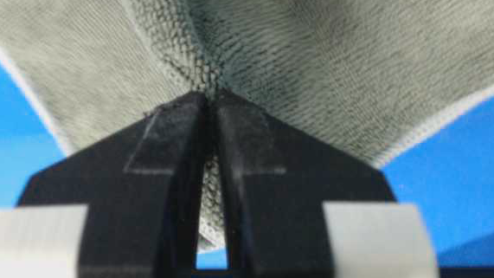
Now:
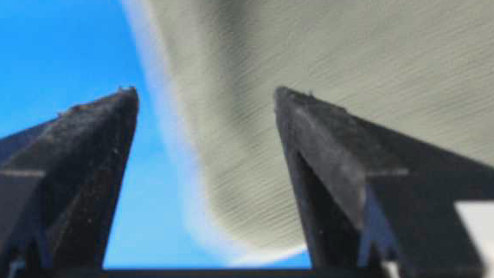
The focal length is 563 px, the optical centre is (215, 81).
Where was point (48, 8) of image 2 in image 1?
out of view
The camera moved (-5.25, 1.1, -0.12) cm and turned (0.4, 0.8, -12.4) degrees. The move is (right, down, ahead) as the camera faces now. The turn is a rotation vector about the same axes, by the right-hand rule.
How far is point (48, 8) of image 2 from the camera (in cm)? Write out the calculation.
Same point in image 1: out of view, so can't triangulate
Depth ~ 23.2 cm
